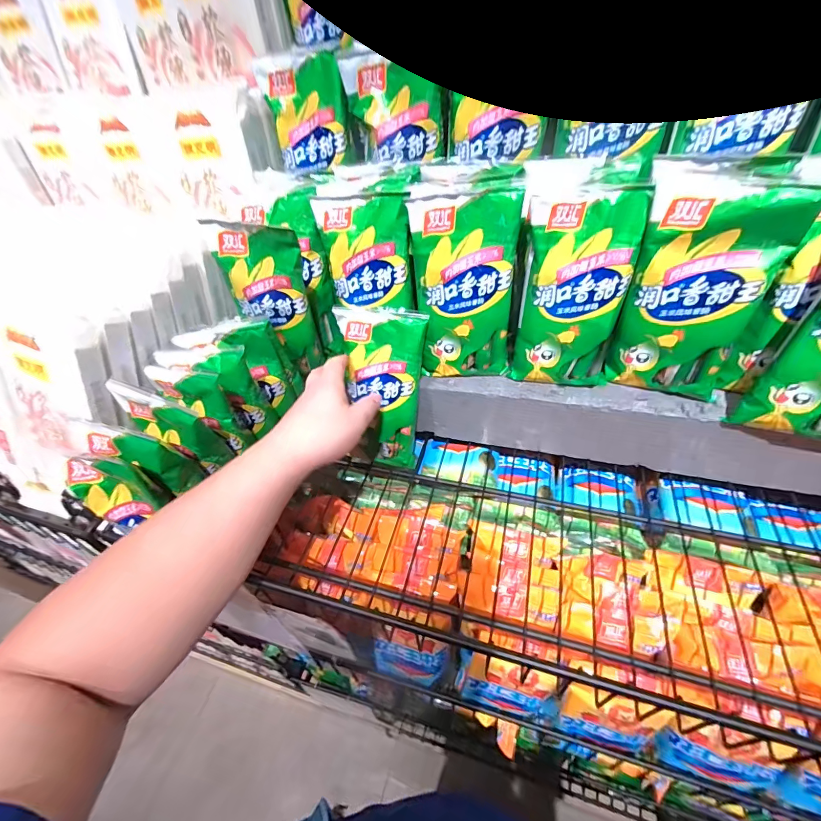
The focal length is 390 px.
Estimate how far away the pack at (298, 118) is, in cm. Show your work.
Edge pixels: (292, 52), (321, 170)
Actual size: about 13.5 cm
Size in the image = sqrt((321 - 292)^2 + (170 - 52)^2) = 122 px
Distance from the camera = focal length * actual size / size in the image = 390 * 13.5 / 122 = 43.2 cm
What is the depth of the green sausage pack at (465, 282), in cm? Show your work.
Edge pixels: (465, 193), (477, 374)
Actual size: about 19.2 cm
Size in the image = sqrt((477 - 465)^2 + (374 - 193)^2) = 181 px
Distance from the camera = focal length * actual size / size in the image = 390 * 19.2 / 181 = 41.4 cm
